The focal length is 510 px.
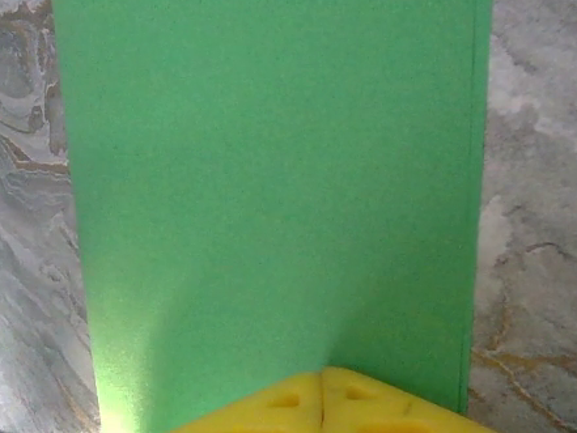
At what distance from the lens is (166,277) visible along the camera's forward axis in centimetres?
11.8

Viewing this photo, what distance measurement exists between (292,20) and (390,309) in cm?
4.9

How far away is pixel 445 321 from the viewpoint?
77 mm

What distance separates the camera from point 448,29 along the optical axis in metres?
0.07

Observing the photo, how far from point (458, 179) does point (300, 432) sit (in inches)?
1.61

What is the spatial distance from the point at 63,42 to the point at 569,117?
0.12 m

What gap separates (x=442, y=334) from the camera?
0.08m

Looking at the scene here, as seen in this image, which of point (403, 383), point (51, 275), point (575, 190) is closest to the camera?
point (575, 190)

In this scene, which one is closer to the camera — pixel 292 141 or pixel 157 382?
pixel 292 141

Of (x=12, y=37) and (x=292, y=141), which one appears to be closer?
(x=292, y=141)

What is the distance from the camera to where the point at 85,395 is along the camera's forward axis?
16.2 centimetres

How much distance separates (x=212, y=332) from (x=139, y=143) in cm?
4.4

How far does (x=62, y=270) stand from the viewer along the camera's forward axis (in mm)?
156

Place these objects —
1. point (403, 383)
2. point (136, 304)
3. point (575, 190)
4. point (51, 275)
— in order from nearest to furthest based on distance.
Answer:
point (575, 190), point (403, 383), point (136, 304), point (51, 275)

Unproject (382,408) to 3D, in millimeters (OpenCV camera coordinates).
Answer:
(14, 28, 75)

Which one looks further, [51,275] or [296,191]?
[51,275]

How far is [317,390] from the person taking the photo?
0.270ft

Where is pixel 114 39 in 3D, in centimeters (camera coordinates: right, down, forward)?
(-3.8, -3.8, 11.2)

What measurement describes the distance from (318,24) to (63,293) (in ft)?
0.39

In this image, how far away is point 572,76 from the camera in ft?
0.20

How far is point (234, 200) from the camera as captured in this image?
9.8 cm

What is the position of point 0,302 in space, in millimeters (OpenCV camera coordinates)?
(-105, 31, 192)
